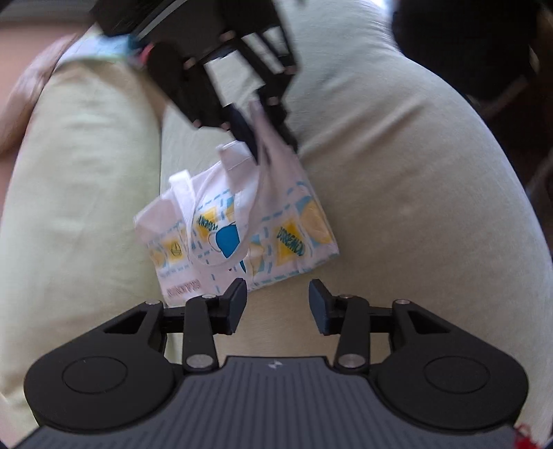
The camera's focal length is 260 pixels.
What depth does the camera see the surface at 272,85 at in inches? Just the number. 5.8
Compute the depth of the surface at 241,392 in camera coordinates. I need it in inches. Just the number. 1.8
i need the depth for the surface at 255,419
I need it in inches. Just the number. 1.5
